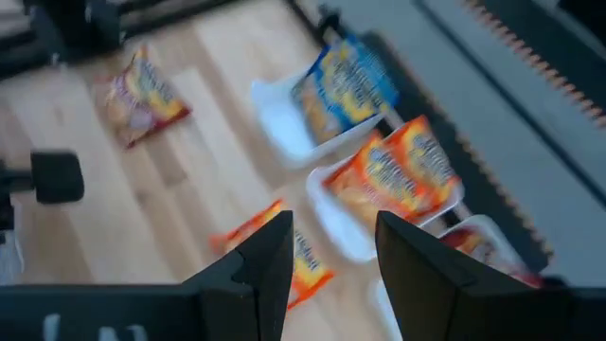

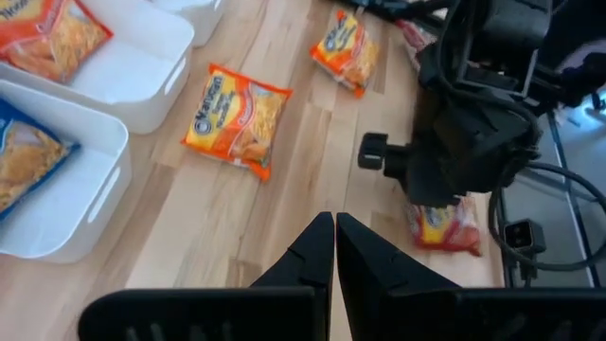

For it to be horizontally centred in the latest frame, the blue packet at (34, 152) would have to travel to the right.
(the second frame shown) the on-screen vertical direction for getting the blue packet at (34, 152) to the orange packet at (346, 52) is up
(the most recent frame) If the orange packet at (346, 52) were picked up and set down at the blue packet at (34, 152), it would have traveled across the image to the left.
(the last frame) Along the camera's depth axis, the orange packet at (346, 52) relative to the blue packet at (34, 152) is farther.
